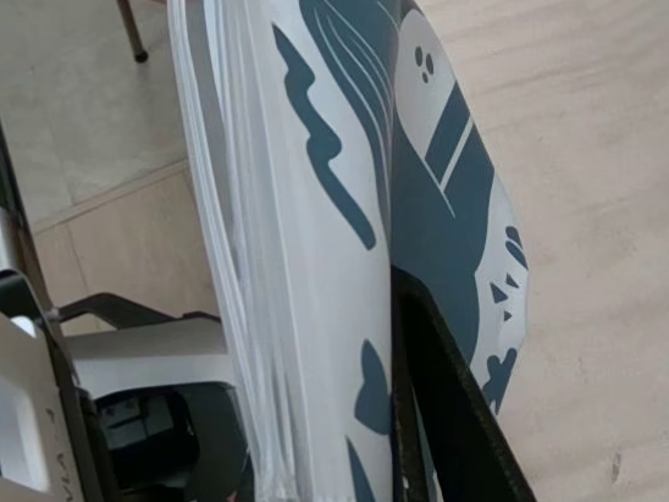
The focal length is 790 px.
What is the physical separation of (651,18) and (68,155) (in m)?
1.149

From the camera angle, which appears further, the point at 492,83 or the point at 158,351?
the point at 158,351

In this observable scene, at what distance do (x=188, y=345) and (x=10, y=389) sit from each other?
1.375 ft

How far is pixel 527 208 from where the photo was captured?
1.051 ft

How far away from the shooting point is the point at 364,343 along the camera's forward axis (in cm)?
8.5

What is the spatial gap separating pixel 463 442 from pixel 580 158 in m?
0.250

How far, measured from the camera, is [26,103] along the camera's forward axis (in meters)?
1.394

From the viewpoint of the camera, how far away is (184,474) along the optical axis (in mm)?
893

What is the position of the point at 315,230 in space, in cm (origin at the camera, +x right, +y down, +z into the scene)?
(-0.2, -0.2, 8.7)

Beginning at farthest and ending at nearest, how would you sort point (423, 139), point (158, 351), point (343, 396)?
point (158, 351), point (423, 139), point (343, 396)

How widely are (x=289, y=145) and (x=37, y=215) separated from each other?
4.269ft

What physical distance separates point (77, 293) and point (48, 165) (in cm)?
25.4

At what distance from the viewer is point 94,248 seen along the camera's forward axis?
1.249 m

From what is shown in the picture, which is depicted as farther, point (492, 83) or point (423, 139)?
point (492, 83)

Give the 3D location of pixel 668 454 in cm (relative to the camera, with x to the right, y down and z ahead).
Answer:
(11.6, 7.1, 27.4)

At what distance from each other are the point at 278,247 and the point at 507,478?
37 millimetres

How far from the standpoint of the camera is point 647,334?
0.293 meters

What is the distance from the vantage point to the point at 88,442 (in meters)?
0.519

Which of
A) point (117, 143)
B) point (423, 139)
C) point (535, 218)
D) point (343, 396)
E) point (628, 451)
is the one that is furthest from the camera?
point (117, 143)

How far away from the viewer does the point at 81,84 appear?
1.394 metres

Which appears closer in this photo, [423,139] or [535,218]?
[423,139]

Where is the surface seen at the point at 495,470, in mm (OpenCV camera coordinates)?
(19, 26, 91)

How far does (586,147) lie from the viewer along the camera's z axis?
328mm
